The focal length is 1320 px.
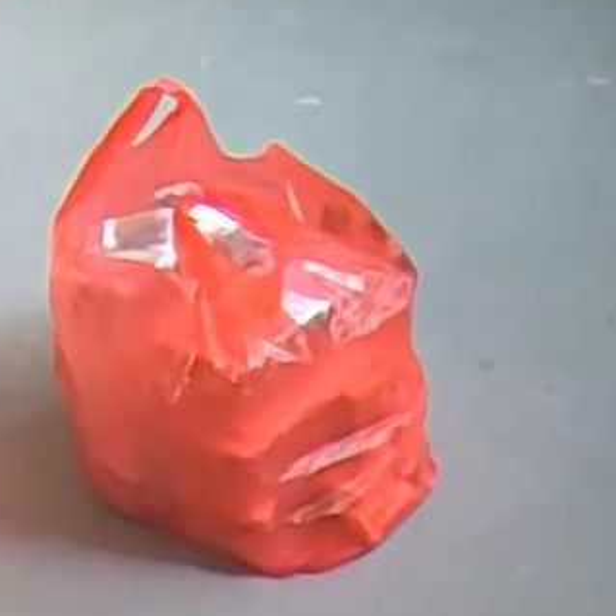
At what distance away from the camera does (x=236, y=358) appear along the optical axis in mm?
1192

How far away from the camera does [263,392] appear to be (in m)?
1.195

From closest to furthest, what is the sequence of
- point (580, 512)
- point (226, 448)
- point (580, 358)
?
point (226, 448) → point (580, 512) → point (580, 358)

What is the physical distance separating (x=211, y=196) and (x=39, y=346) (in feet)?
1.040

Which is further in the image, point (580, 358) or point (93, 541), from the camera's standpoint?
point (580, 358)

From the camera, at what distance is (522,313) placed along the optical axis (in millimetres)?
1634

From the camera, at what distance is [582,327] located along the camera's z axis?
63.56 inches

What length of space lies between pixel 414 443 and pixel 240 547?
204mm

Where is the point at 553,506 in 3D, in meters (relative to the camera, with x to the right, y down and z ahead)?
(0.258, 0.210, 1.403)

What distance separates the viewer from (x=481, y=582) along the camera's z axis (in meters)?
1.256

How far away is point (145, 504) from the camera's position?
51.97 inches

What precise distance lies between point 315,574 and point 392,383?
0.201 meters

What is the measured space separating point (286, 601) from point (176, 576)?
11.3 centimetres

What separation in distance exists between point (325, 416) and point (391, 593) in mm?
179

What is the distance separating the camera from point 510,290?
166.7 centimetres

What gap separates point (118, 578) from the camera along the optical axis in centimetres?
126.2

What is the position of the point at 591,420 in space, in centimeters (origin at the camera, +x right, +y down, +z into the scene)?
(31.9, 12.7, 150.1)

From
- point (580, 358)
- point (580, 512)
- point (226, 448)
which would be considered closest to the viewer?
point (226, 448)

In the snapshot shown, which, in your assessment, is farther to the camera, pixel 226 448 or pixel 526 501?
pixel 526 501

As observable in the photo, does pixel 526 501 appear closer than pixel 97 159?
No

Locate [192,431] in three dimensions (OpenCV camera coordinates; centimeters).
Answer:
(-10.7, 11.4, 120.9)

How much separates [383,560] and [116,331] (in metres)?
0.345

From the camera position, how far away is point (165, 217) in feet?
4.514
